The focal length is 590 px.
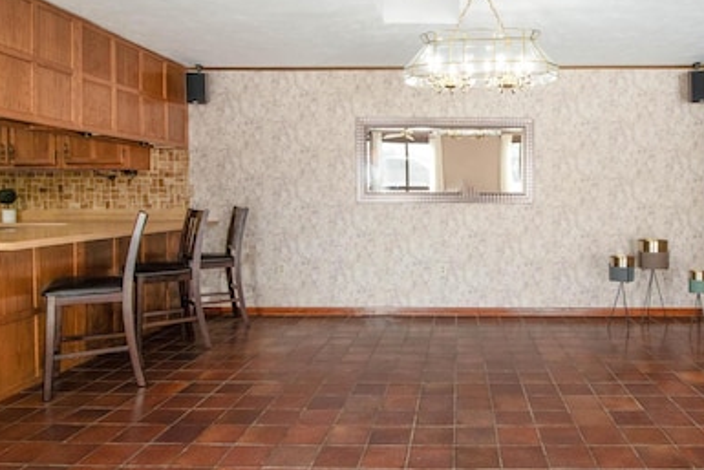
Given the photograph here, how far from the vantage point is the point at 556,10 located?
387 cm

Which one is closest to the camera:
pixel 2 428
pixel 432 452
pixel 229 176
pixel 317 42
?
pixel 432 452

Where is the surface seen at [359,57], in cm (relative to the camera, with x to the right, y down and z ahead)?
(8, -165, 544)

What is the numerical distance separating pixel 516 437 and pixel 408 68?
2352 mm

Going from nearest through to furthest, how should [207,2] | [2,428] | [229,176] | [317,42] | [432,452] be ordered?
[432,452] → [2,428] → [207,2] → [317,42] → [229,176]

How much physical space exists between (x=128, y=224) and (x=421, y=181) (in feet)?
8.87

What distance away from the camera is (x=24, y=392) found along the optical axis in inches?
153

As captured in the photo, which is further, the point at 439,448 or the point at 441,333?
the point at 441,333

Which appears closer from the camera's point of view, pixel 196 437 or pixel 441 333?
pixel 196 437

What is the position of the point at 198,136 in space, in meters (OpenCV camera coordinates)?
(-1.53, -1.01, 6.21)

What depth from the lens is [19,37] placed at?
3.98m

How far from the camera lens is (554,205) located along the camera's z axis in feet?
18.3

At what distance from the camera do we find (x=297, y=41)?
4967mm

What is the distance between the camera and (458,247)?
5781mm

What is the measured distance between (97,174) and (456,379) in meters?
4.37

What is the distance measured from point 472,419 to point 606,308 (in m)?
3.08

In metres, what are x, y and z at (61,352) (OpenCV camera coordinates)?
(-1.94, 0.79, 4.31)

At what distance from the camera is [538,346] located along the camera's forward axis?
455 cm

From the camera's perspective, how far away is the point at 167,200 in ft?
20.6

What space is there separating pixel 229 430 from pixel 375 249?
3.04 meters

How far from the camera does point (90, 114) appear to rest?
15.6 feet

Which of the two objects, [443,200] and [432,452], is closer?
[432,452]

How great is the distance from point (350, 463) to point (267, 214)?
371 cm
